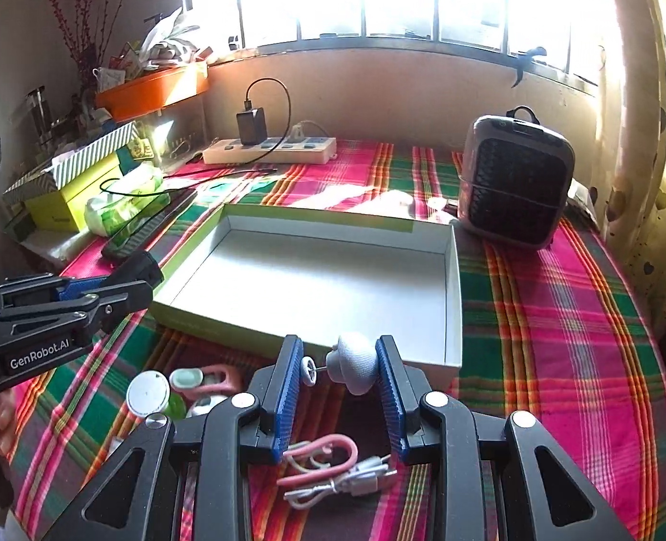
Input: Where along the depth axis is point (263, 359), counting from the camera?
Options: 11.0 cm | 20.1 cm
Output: 20.1 cm
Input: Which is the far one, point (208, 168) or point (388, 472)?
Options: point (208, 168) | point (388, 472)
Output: point (208, 168)
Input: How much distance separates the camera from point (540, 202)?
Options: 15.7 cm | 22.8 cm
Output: 22.8 cm
